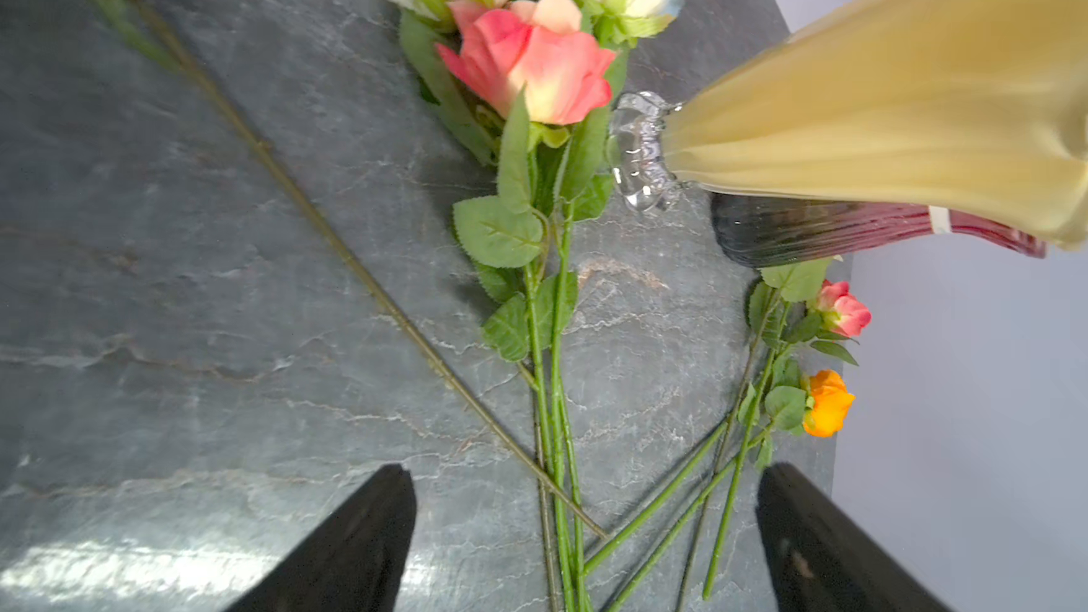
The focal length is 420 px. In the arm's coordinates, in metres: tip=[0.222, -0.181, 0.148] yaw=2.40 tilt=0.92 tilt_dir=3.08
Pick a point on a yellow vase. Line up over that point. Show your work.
Yellow vase: pixel (927, 98)
Spot straight below the gripper: (367, 381)
Error right in the image ~ 0.145 m
Error up in the image ~ 0.110 m
Image right, in the arm's axes = (cos(yaw), sin(yaw)) = (cos(2.40), sin(2.40)) = (-0.737, 0.675)
Image up, in the arm's axes = (-sin(yaw), cos(yaw)) = (-0.675, -0.737)
Move = error right * image right + error up * image up = 0.145 * (-0.737, 0.675) + 0.110 * (-0.675, -0.737) = (-0.181, 0.017) m
New position = tip + move = (0.222, -0.181) + (-0.181, 0.017) = (0.041, -0.164) m
Distance to move = sqrt((-0.181)**2 + 0.017**2) = 0.182 m
Already lined up (within 0.02 m)? 0.182 >= 0.02, so no
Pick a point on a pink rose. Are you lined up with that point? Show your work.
Pink rose: pixel (526, 44)
Spot straight below the gripper: (367, 381)
Error right in the image ~ 0.047 m
Error up in the image ~ 0.143 m
Image right, in the arm's axes = (cos(yaw), sin(yaw)) = (cos(2.40), sin(2.40)) = (-0.737, 0.675)
Image up, in the arm's axes = (-sin(yaw), cos(yaw)) = (-0.675, -0.737)
Move = error right * image right + error up * image up = 0.047 * (-0.737, 0.675) + 0.143 * (-0.675, -0.737) = (-0.131, -0.074) m
New position = tip + move = (0.222, -0.181) + (-0.131, -0.074) = (0.091, -0.255) m
Distance to move = sqrt((-0.131)**2 + (-0.074)**2) = 0.150 m
Lined up (within 0.02 m)? 0.150 >= 0.02, so no
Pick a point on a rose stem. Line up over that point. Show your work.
Rose stem: pixel (159, 26)
Spot straight below the gripper: (367, 381)
Error right in the image ~ -0.072 m
Error up in the image ~ 0.127 m
Image right, in the arm's axes = (cos(yaw), sin(yaw)) = (cos(2.40), sin(2.40)) = (-0.737, 0.675)
Image up, in the arm's axes = (-sin(yaw), cos(yaw)) = (-0.675, -0.737)
Move = error right * image right + error up * image up = -0.072 * (-0.737, 0.675) + 0.127 * (-0.675, -0.737) = (-0.033, -0.142) m
New position = tip + move = (0.222, -0.181) + (-0.033, -0.142) = (0.189, -0.323) m
Distance to move = sqrt((-0.033)**2 + (-0.142)**2) = 0.146 m
Already lined up (within 0.02 m)? 0.146 >= 0.02, so no
